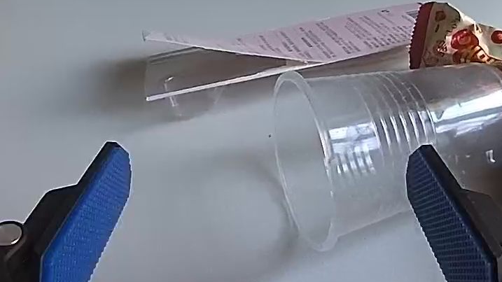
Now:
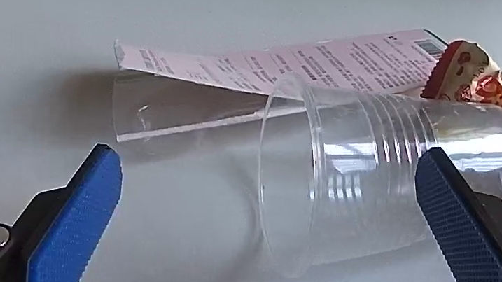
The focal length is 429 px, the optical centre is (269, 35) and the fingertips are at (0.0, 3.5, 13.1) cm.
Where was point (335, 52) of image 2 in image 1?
[332, 26]
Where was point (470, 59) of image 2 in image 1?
[445, 17]
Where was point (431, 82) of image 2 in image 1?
[414, 41]
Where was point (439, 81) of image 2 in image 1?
[421, 41]
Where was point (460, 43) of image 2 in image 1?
[432, 4]
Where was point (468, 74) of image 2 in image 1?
[443, 30]
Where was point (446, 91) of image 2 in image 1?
[427, 48]
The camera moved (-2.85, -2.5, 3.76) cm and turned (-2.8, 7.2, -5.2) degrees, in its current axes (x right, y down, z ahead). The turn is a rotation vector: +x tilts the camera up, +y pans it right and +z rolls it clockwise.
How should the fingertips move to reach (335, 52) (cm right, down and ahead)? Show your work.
Match in image 1: (332, 26)
Lens distortion: small
Without the rotation = (332, 26) rotated by (2.8, -7.2, 5.2) degrees = (279, 8)
Parallax in x = 279 − 335 = -56 px
Pixels from centre = 279 − 269 = 10 px
Depth = (focal length × move right − pixels from centre × move ahead) / parallax = (429 × (-2.85) − 10 × 3.76) / (-56) = (-1222.65 − 37.6) / (-56) = -1260.25 / (-56) = 22.5 cm
Right of the camera = (x − centre x) × depth / focal length = (335 − 269) × 22.5 / 429 = 3.5 cm
Down from the camera = (y − centre y) × depth / focal length = (52 − 35) × 22.5 / 429 = 0.9 cm
Offset = (right, down, depth) − fingertips = (3.5, 0.9, 22.5) − (0.0, 3.5, 13.1) = (3.5, -2.6, 9.4) cm
Between the fingers? no
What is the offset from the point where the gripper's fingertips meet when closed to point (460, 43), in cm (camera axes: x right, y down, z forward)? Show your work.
Match in image 1: (432, 4)
Lens distortion: large, but it mostly cancels out here
Without the rotation = (432, 4) rotated by (2.8, -7.2, 5.2) degrees = (376, -4)
Parallax in x = 376 − 460 = -84 px
Pixels from centre = 376 − 269 = 107 px
Depth = (focal length × move right − pixels from centre × move ahead) / parallax = (429 × (-2.85) − 107 × 3.76) / (-84) = (-1222.65 − 402.32) / (-84) = -1624.97 / (-84) = 19.3 cm
Right of the camera ≈ 9.2 cm
Down from the camera ≈ 0.4 cm
Offset = (right, down, depth) − fingertips = (9.2, 0.4, 19.3) − (0.0, 3.5, 13.1) = (9.2, -3.1, 6.2) cm
Between the fingers? no
